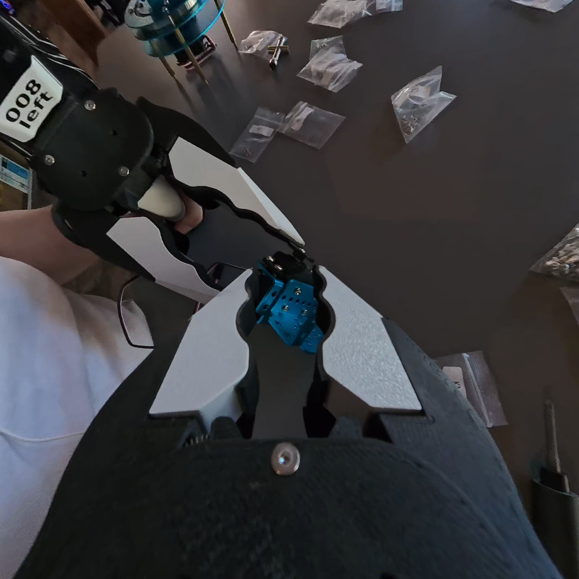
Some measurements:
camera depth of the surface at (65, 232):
0.219 m
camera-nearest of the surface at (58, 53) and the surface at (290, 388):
The surface at (290, 388)
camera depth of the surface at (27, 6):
3.674 m
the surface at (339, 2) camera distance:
0.292 m
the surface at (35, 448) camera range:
0.133 m
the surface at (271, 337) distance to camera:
0.195 m
